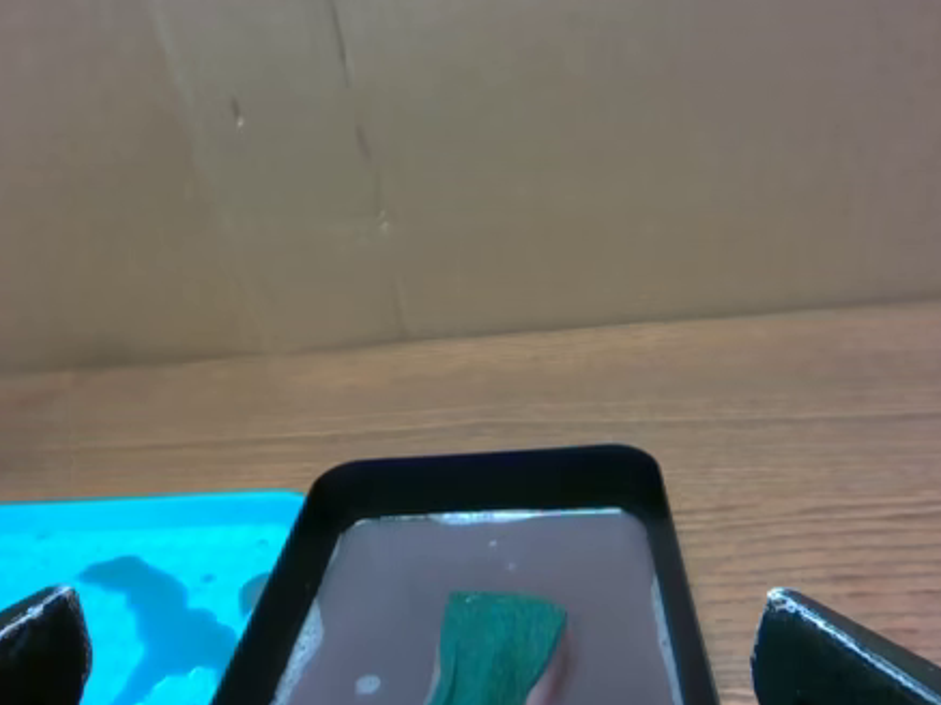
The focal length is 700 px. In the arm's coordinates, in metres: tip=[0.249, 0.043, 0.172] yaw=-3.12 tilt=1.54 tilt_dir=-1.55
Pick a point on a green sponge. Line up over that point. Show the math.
Green sponge: at (501, 628)
Spot straight below the gripper: below the image
Gap right in the image ~ 0.008 m
Gap up in the image ~ 0.143 m
Image right, in the arm's axes = (cos(yaw), sin(yaw)) = (cos(-3.12), sin(-3.12)) = (-1.000, -0.022)
Image up, in the arm's axes = (-sin(yaw), cos(yaw)) = (0.022, -1.000)
Move = gap right * image right + gap up * image up = 0.008 * (-1.000, -0.022) + 0.143 * (0.022, -1.000) = (-0.005, -0.143) m
Target = tip + move = (0.249, 0.043) + (-0.005, -0.143) = (0.244, -0.100) m
Length of the move = sqrt((-0.005)**2 + (-0.143)**2) = 0.143 m
Lined up to begin with (within 0.02 m)? 0.143 >= 0.02, so no
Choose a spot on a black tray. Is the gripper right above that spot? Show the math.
Black tray: at (578, 478)
Spot straight below the gripper: below the image
Gap right in the image ~ 0.060 m
Gap up in the image ~ 0.247 m
Image right, in the arm's axes = (cos(yaw), sin(yaw)) = (cos(-3.12), sin(-3.12)) = (-1.000, -0.022)
Image up, in the arm's axes = (-sin(yaw), cos(yaw)) = (0.022, -1.000)
Move = gap right * image right + gap up * image up = 0.060 * (-1.000, -0.022) + 0.247 * (0.022, -1.000) = (-0.055, -0.248) m
Target = tip + move = (0.249, 0.043) + (-0.055, -0.248) = (0.194, -0.205) m
Length of the move = sqrt((-0.055)**2 + (-0.248)**2) = 0.254 m
Lined up (within 0.02 m)? 0.254 >= 0.02, so no
